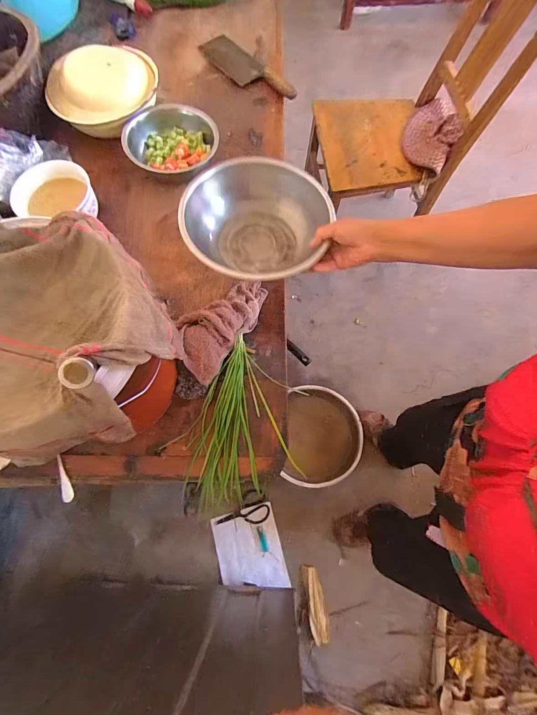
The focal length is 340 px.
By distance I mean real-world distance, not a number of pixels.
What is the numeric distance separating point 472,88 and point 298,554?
1450 millimetres

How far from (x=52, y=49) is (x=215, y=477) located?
1.303 metres

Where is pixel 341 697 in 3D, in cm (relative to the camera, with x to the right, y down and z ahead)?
(19.4, 90.3, 88.9)

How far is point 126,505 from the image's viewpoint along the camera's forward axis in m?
1.024

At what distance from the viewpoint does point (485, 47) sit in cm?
86.5

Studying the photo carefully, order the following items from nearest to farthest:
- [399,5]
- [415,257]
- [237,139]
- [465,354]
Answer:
[415,257], [237,139], [465,354], [399,5]

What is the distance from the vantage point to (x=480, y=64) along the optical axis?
2.939 feet

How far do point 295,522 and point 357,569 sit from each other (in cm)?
22.4

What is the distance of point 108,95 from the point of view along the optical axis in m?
0.721

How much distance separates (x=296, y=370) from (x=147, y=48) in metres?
1.047

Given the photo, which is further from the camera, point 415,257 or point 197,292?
point 197,292

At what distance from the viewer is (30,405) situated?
0.339 metres

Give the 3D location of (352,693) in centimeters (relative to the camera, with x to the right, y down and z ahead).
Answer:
(22.3, 89.7, 89.4)

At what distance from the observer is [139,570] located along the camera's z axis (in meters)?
0.960

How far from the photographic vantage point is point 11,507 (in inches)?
39.74

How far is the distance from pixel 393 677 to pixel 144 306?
1.176 m

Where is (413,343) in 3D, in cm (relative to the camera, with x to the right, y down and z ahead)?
(54.8, -5.2, 126.4)

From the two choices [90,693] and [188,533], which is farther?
[188,533]

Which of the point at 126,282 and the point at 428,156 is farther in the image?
the point at 428,156

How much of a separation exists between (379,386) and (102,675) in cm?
103.8

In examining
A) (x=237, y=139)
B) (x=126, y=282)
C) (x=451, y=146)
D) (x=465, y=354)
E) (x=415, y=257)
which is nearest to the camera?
(x=126, y=282)

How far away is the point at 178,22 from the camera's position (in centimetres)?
91.0

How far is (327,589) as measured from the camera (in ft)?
3.263
